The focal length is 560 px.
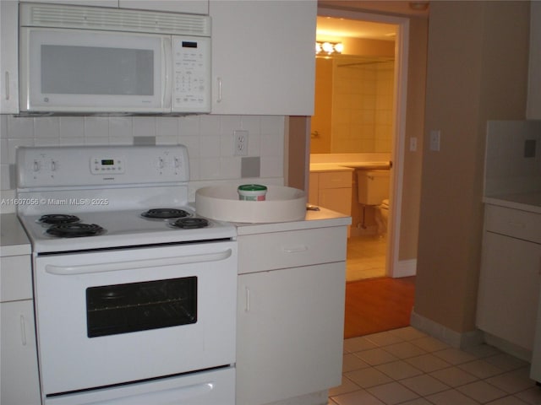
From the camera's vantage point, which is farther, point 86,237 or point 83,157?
point 83,157

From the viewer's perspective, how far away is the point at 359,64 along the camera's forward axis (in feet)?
18.8

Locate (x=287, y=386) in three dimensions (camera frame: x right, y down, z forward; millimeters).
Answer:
(74, 787, 2402)

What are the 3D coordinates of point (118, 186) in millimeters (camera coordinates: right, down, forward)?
(-658, -71, 2443)

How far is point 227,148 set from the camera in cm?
269

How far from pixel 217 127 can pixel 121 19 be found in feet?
2.28

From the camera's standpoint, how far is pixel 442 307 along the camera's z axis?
3275 mm

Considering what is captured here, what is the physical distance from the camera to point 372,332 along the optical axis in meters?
3.41

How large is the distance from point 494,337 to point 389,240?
152 cm

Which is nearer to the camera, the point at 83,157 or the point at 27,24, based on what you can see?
the point at 27,24

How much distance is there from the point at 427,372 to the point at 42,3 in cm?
243

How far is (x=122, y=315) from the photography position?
2.00 m

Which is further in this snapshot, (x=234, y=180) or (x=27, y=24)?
(x=234, y=180)

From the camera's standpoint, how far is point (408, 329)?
3459 mm

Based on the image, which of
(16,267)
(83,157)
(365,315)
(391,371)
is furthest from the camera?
(365,315)

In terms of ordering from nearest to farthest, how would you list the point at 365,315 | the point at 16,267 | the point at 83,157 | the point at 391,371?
the point at 16,267, the point at 83,157, the point at 391,371, the point at 365,315

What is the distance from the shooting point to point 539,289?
2.77m

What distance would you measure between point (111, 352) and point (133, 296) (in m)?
0.21

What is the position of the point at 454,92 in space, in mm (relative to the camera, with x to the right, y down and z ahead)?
(1023, -614, 3135)

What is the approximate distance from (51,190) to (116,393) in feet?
2.87

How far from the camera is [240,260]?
2.20m

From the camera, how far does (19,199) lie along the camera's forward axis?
229 cm

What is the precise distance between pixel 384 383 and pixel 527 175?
4.94ft
